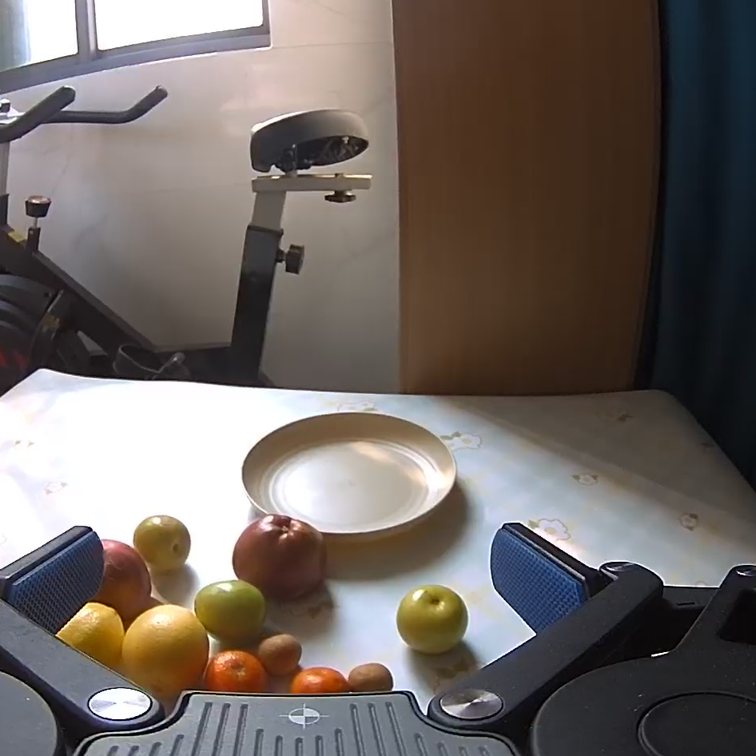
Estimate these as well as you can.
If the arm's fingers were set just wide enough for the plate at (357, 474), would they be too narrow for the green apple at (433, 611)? no
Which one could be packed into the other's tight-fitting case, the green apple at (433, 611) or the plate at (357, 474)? the green apple
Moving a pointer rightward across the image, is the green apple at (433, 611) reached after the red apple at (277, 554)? yes
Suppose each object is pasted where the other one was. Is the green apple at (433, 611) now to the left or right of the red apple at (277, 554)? left
